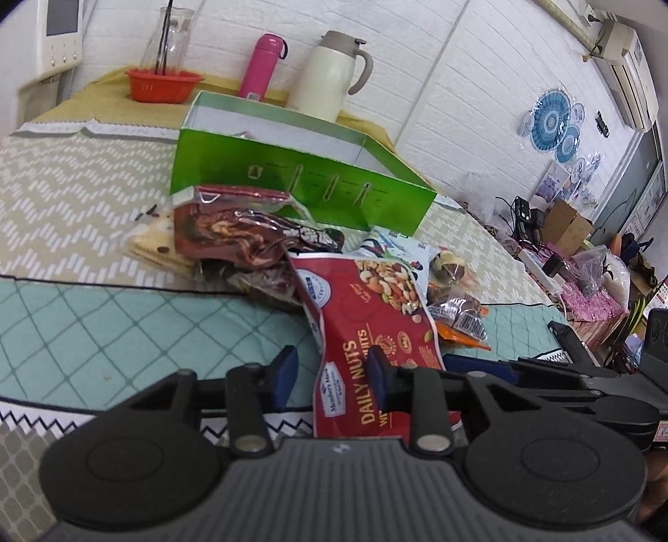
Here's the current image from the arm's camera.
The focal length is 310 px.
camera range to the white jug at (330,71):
0.602 m
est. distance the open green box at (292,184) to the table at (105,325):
0.200 m
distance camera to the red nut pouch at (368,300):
0.192 m
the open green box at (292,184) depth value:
0.275 m
